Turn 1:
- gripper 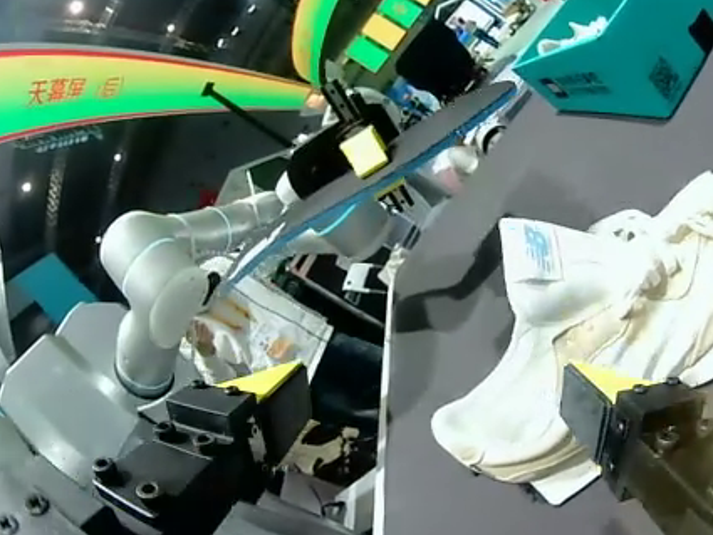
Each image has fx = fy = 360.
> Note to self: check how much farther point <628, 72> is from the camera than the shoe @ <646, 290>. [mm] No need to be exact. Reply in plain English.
The gap is 120 mm.
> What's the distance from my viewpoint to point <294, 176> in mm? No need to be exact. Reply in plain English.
326 mm.
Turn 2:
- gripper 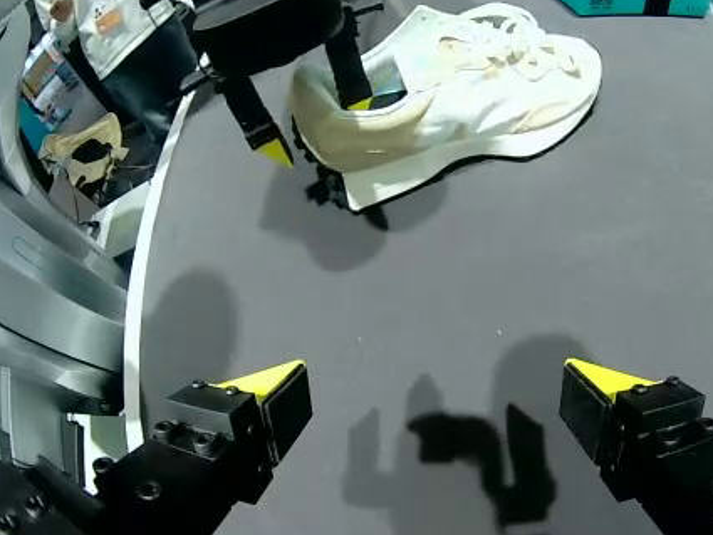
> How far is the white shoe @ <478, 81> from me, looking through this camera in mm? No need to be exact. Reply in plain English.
That's 217 mm.
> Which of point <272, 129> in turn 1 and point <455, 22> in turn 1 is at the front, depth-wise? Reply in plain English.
The nearer one is point <455, 22> in turn 1.
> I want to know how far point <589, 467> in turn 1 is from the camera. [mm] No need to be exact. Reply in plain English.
182 mm, roughly.
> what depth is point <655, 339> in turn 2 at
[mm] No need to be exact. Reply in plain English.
Maybe 179 mm.
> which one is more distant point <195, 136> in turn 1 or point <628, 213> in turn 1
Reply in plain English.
Point <195, 136> in turn 1 is further away.
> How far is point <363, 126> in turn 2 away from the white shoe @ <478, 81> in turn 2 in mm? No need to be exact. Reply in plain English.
Approximately 90 mm.
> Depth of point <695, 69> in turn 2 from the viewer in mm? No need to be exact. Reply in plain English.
Looks like 241 mm.
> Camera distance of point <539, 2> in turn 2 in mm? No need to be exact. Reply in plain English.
Approximately 370 mm.
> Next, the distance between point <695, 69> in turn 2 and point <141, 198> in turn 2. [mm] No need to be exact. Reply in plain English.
Around 1195 mm, point to point.
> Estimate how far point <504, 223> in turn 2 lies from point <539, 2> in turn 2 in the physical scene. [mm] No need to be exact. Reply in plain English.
roughly 410 mm
